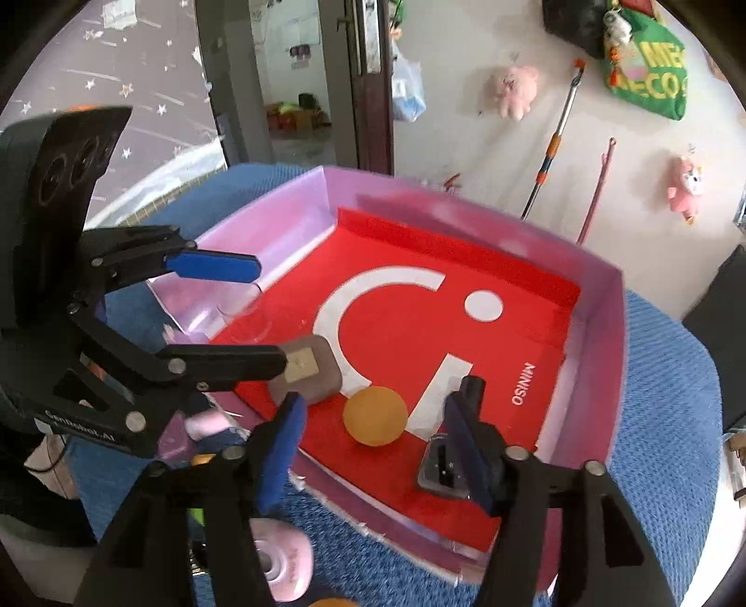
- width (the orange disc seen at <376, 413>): 3.7 centimetres
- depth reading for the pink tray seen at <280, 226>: 27.8 centimetres
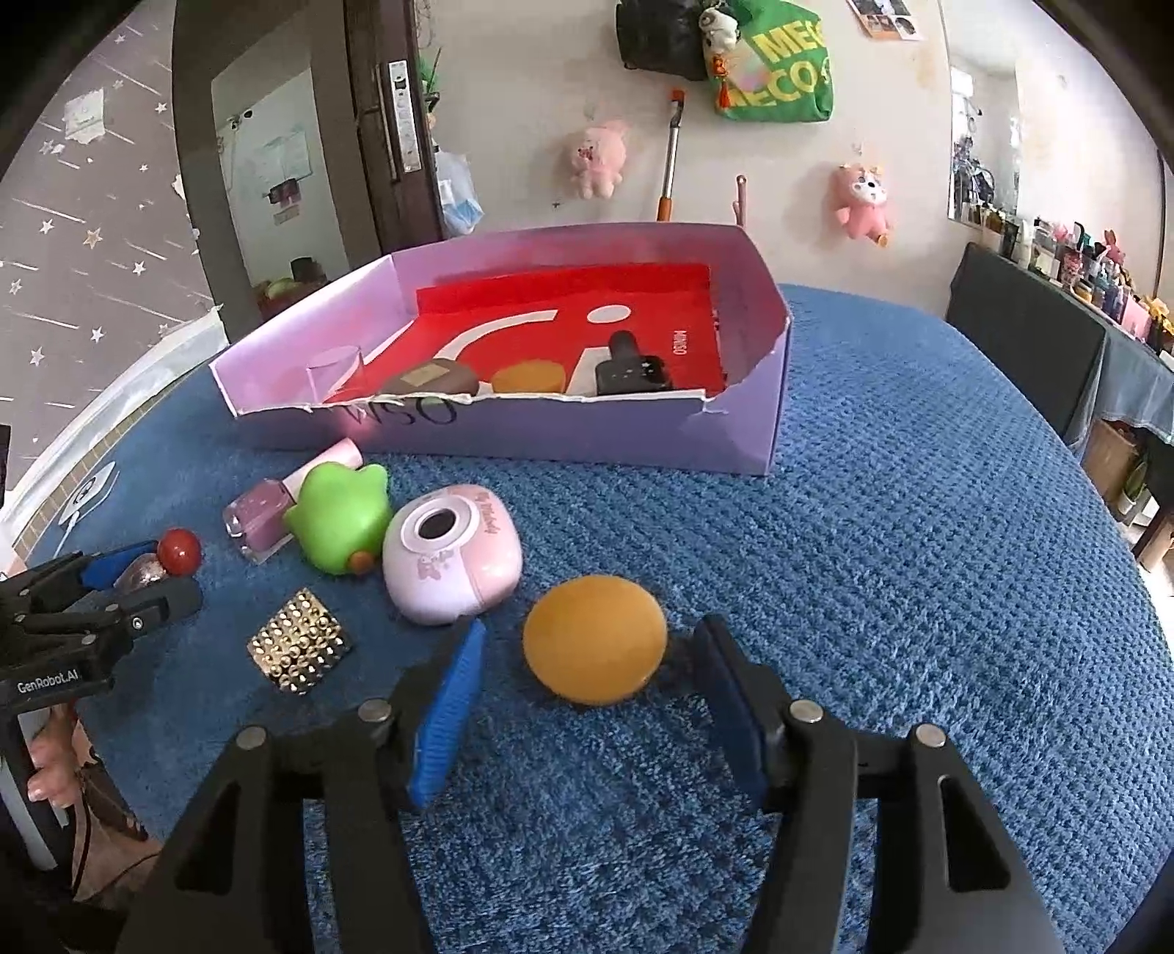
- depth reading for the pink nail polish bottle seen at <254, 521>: 16.0 centimetres
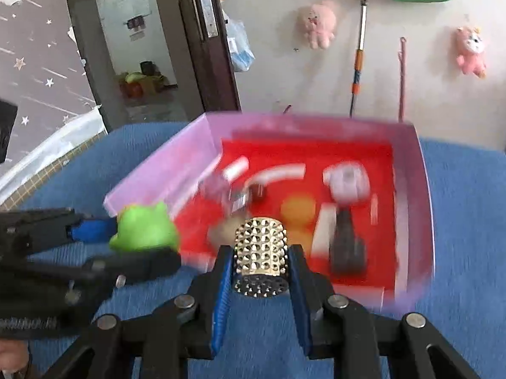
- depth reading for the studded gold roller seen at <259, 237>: 11.5 centimetres
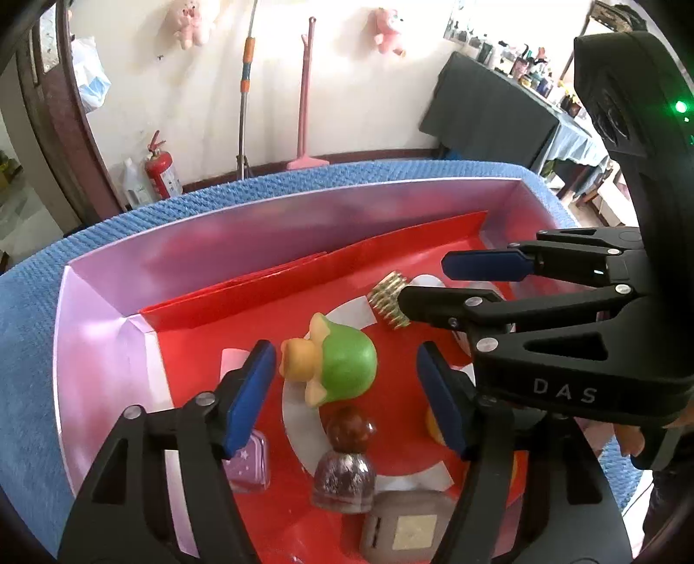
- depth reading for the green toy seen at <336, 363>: 11.6 centimetres
